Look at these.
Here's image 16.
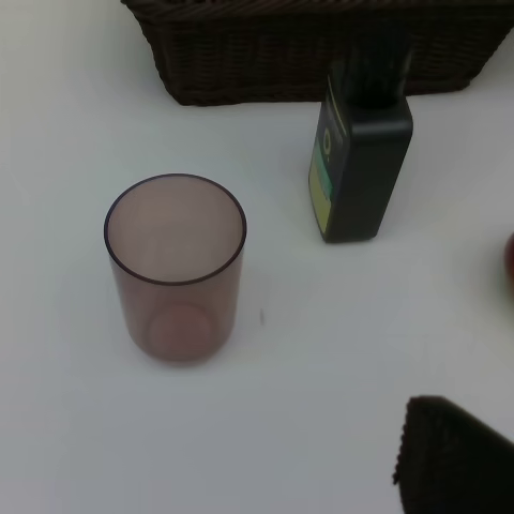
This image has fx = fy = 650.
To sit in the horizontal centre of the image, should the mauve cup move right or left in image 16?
Right

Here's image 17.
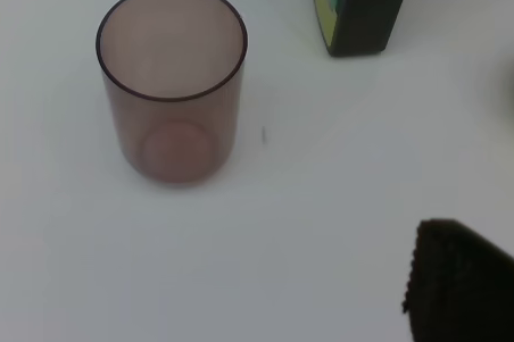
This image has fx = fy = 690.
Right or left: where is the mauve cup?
Left

